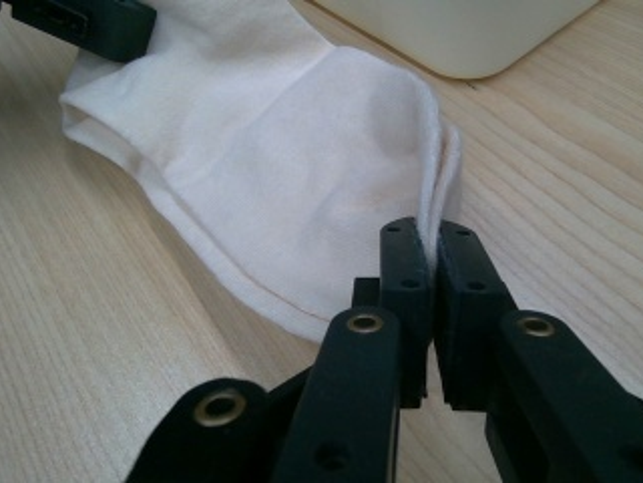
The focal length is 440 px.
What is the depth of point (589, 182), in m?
0.16
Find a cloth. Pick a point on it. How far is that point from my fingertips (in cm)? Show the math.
Where the fingertips would meet: at (423, 266), depth ~ 11.2 cm
Cloth: at (282, 139), depth ~ 15.3 cm
Forward = object depth - fingertip depth = 15.3 - 11.2 = 4.1 cm
Right of the fingertips ~ -4.6 cm
Down from the fingertips ~ -4.2 cm
Straight-line distance = sqrt(forward**2 + right**2 + down**2) = sqrt(4.1**2 + (-4.6)**2 + (-4.2)**2) = 7.5 cm
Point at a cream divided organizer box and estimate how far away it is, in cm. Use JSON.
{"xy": [465, 37], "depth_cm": 17.3}
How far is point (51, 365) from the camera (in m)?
0.14
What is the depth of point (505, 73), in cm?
19.8
